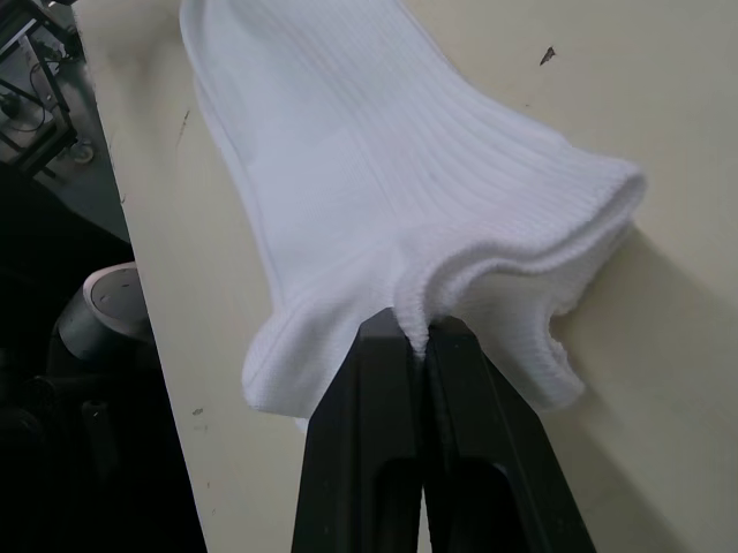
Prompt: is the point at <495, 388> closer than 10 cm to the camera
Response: yes

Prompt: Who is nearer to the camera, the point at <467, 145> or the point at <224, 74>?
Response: Going with the point at <467, 145>.

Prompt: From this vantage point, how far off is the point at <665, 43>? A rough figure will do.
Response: The depth is 13 cm.

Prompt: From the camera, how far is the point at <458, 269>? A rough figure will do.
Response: Somewhere near 9 cm.

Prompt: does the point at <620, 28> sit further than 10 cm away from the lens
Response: yes

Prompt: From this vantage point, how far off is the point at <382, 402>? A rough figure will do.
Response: Close to 7 cm.

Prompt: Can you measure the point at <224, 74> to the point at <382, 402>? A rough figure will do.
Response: Straight line: 19 cm.

